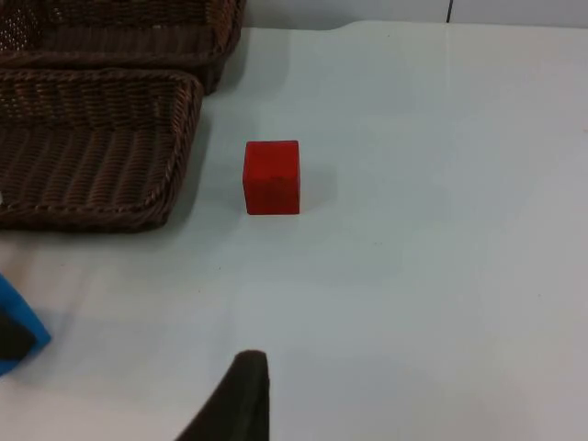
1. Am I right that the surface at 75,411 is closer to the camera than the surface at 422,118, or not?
Yes.
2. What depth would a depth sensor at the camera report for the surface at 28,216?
45.4cm.
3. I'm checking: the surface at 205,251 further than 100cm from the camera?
No.
